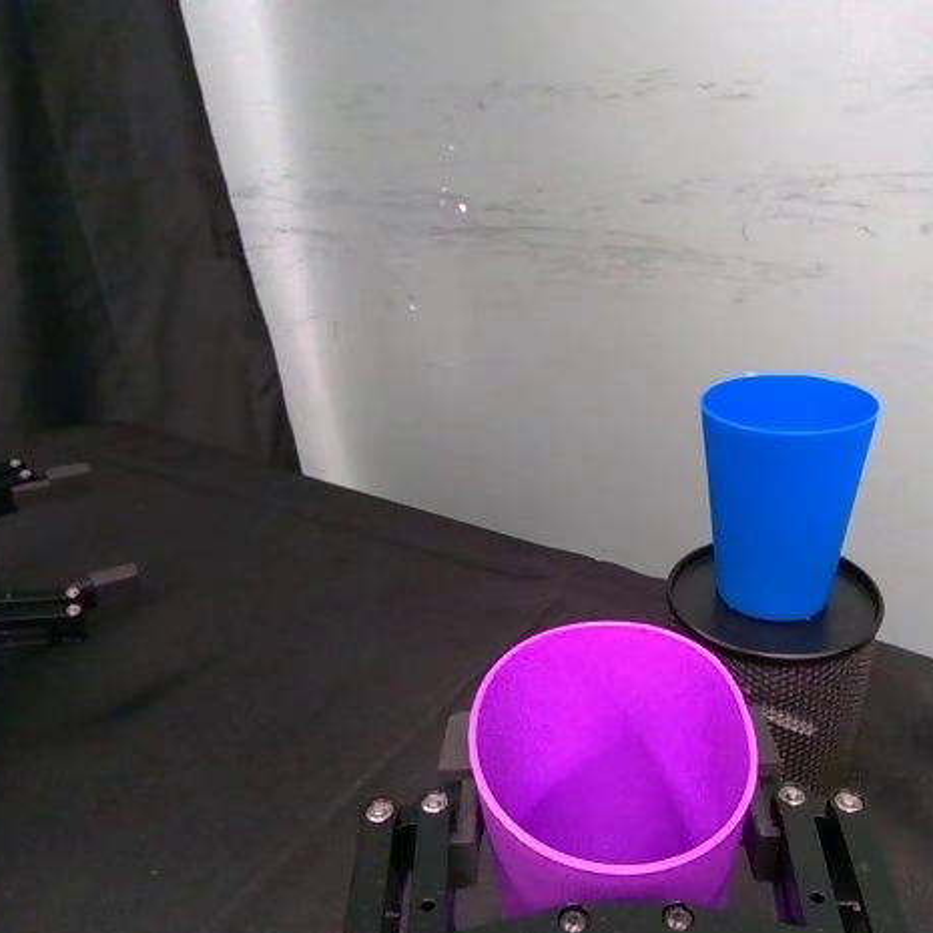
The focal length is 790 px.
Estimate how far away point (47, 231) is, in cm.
76.1
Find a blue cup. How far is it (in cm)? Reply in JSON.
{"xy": [787, 436], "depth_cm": 26.1}
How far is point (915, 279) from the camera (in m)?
0.62
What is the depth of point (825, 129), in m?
0.61
